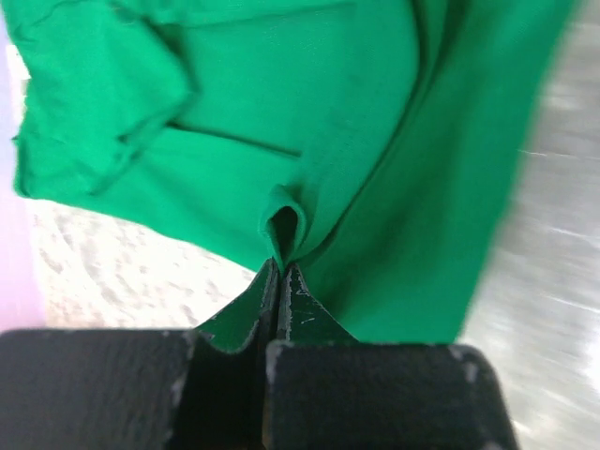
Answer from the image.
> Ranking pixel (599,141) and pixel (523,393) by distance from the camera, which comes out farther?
pixel (523,393)
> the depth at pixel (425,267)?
around 0.172 meters
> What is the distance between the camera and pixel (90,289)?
around 0.393 meters
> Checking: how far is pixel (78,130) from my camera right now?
around 0.330 meters
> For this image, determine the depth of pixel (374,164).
around 0.159 meters
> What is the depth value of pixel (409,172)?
around 0.164 meters
